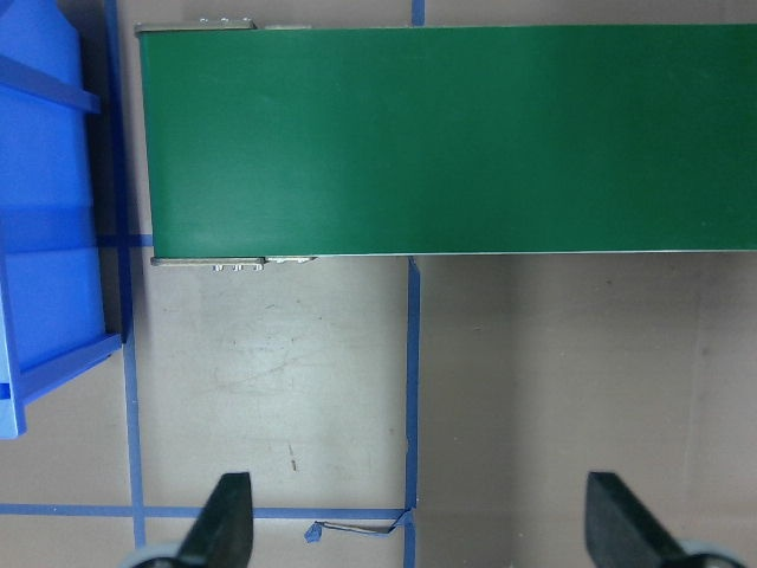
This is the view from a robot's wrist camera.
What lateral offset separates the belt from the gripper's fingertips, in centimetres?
right: 3.2
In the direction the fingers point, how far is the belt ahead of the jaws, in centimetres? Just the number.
23.1
